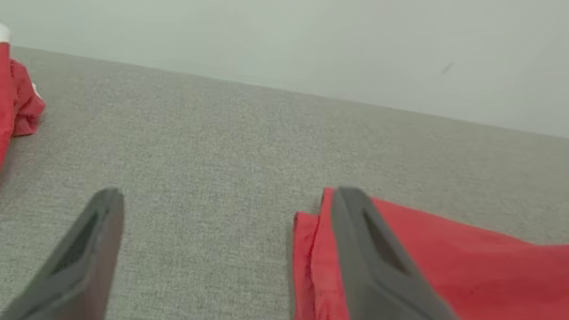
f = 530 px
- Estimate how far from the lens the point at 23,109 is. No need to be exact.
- About 0.30 m.
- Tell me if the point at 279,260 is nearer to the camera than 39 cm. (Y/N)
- Y.
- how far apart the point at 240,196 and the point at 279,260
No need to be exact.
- About 0.05 m.
